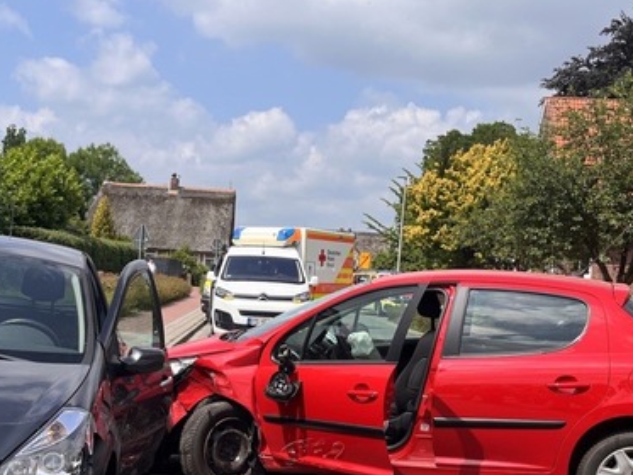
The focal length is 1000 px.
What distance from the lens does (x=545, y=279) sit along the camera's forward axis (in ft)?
23.1

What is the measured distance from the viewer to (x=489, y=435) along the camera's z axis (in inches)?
255

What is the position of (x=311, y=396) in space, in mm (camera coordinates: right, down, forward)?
(-33, 1066, 6656)

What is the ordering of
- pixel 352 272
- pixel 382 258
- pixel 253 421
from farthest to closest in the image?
pixel 382 258 > pixel 352 272 > pixel 253 421

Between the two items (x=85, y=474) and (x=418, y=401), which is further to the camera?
(x=418, y=401)

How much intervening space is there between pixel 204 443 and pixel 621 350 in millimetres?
2816

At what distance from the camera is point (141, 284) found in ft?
21.3

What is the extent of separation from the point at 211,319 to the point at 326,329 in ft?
50.9

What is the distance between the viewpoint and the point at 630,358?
21.6 ft

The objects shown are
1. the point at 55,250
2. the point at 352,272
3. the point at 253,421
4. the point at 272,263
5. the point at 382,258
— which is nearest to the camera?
the point at 55,250

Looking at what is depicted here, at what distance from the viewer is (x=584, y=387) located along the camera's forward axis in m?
6.50

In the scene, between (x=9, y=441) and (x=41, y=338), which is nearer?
(x=9, y=441)

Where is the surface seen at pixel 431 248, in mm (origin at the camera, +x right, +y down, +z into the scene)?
(6122, 636, 54186)

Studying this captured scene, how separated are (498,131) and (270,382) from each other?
59.6m

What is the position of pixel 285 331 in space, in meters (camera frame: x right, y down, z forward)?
(-0.21, 0.66, 6.97)

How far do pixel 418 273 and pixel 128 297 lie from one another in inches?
91.6

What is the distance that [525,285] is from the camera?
273 inches

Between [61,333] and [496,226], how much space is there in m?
22.5

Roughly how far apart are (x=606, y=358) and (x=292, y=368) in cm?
203

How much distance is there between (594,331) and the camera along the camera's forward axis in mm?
6731

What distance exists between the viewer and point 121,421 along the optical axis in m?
5.19

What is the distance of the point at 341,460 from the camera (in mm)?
6564
